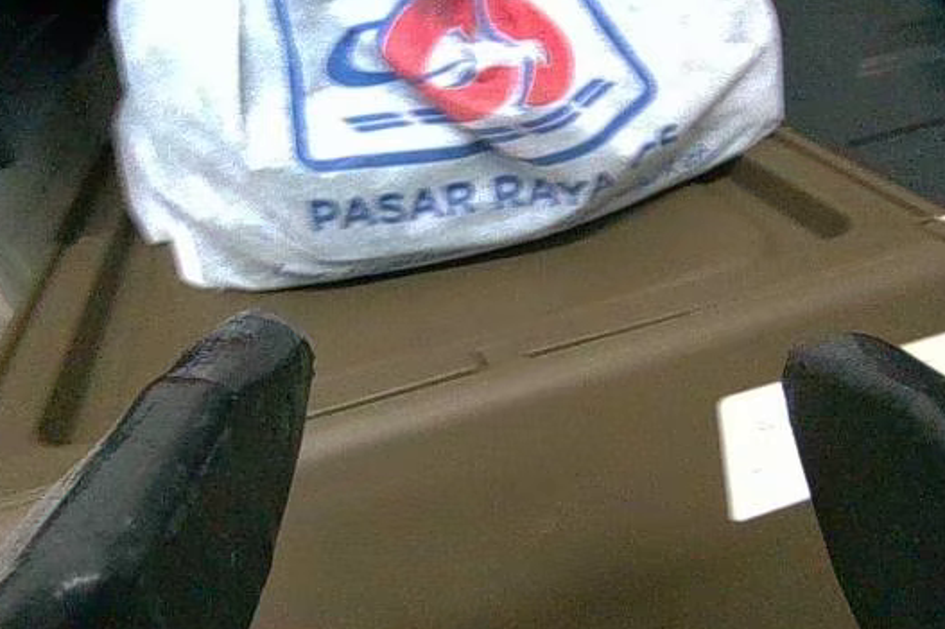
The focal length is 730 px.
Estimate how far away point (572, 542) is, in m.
0.273
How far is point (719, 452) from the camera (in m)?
0.278
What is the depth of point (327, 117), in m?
0.305
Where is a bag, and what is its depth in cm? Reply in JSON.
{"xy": [375, 86], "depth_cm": 30.4}
